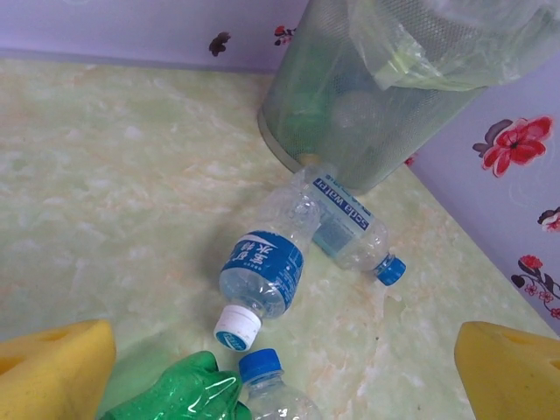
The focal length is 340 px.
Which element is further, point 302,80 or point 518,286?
point 518,286

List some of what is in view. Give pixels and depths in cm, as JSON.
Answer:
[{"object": "blue-capped bottle", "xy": [267, 385], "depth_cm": 23.9}, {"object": "white-capped bottle", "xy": [263, 267], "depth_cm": 26.5}]

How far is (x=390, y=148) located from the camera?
41.3cm

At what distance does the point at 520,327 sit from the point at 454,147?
323 mm

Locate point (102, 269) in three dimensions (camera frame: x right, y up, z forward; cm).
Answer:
(-13.9, -4.7, 26.8)

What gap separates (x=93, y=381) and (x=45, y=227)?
0.232m

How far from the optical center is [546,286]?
583 mm

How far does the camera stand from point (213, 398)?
197 millimetres

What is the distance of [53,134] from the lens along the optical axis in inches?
12.68

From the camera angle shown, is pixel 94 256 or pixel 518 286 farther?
pixel 518 286

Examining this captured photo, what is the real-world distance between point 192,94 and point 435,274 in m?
0.413

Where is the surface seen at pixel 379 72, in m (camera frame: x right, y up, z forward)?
(0.096, 0.132, 0.329)

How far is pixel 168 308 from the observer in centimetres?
27.4

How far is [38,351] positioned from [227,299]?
238mm

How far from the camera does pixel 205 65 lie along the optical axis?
0.543 m

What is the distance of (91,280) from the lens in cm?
25.9

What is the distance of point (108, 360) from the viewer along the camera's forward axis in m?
0.089

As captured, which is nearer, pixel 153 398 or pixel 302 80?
pixel 153 398
